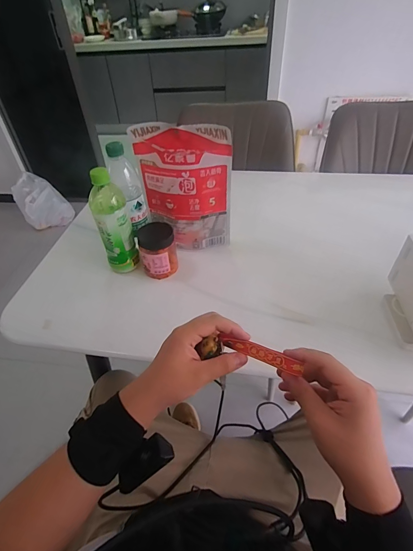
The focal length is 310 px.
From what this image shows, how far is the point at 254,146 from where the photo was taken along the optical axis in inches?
41.68

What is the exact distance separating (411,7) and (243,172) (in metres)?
1.409

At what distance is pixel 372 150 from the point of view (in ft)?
3.316

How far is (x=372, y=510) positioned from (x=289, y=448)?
291 millimetres

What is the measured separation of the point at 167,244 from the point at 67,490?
0.404 meters

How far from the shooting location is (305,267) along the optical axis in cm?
65.9

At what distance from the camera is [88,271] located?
2.151 feet

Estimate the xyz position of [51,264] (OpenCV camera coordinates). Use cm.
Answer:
(-33.4, -2.3, 65.7)

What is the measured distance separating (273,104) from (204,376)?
0.938m

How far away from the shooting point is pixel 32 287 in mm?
629

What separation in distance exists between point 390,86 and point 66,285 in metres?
2.082

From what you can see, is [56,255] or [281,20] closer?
[56,255]

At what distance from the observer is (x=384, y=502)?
28.1cm

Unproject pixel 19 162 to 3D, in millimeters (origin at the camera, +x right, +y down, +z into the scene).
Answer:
(-1329, -797, 2165)

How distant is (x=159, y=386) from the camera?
344 millimetres

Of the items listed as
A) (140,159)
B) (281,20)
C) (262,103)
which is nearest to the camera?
(140,159)

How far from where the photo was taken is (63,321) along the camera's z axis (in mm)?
598

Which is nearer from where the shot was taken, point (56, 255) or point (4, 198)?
point (56, 255)

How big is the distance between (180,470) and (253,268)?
39.9 centimetres

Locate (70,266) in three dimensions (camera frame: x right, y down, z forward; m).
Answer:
(-0.291, -0.019, 0.656)

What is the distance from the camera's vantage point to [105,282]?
25.73 inches

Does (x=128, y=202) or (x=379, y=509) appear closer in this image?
(x=379, y=509)

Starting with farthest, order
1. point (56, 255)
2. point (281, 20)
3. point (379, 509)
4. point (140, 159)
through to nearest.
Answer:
point (281, 20), point (56, 255), point (140, 159), point (379, 509)
